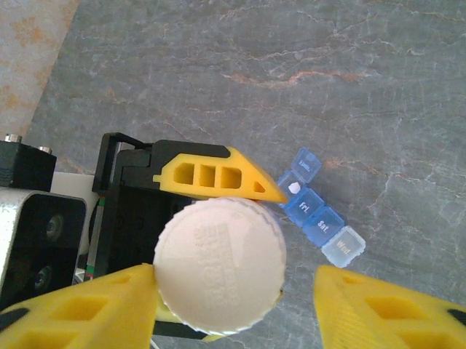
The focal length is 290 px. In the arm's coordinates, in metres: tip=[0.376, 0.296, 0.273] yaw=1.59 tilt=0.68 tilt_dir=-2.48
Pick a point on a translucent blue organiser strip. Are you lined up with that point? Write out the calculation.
Translucent blue organiser strip: at (322, 225)
Spot straight below the gripper: (237, 278)
Error right in the picture ≈ -0.009 m (measured parallel to the ground, though from here the point appears right of the landing spot)
Error up in the picture ≈ -0.006 m (measured parallel to the ground, though from here the point appears above the landing spot)
Picture right, in the arm's axes = (cos(yaw), sin(yaw)) = (cos(1.59), sin(1.59)) = (-0.019, 1.000)
Picture up, in the arm's axes = (-sin(yaw), cos(yaw)) = (-1.000, -0.019)
Move = error right × picture right + error up × picture up = -0.009 × (-0.019, 1.000) + (-0.006) × (-1.000, -0.019) = (0.006, -0.009) m
Target = tip + move = (0.376, 0.296) + (0.006, -0.009) = (0.382, 0.287) m
Distance to move = √(0.006² + (-0.009)²) = 0.011 m
Lined up (within 0.02 m)? 0.011 < 0.02, so yes
